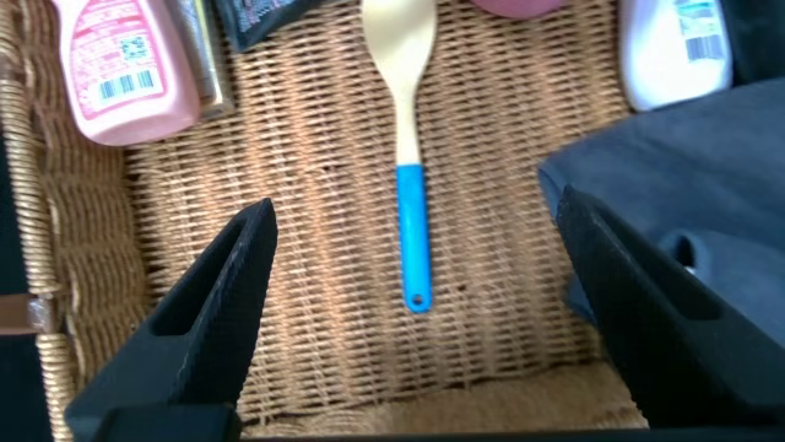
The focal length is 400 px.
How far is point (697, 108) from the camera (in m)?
0.188
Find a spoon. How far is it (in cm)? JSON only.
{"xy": [410, 184], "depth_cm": 21.2}
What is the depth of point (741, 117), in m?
0.172
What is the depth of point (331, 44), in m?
0.227
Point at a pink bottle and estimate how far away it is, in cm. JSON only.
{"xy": [123, 68], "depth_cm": 17.4}
